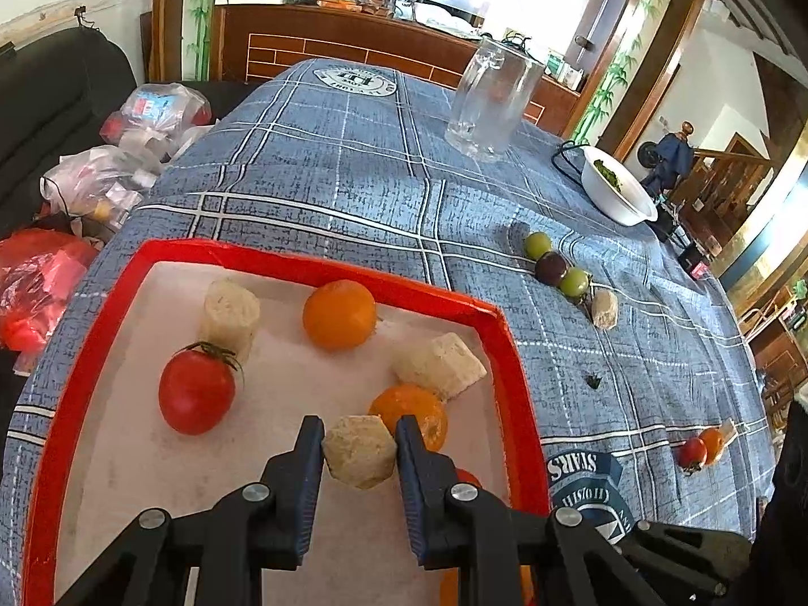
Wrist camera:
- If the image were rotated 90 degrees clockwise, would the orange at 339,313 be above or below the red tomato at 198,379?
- Below.
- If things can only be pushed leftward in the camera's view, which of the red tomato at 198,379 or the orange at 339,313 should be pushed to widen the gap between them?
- The red tomato.
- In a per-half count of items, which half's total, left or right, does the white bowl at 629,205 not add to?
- Left.
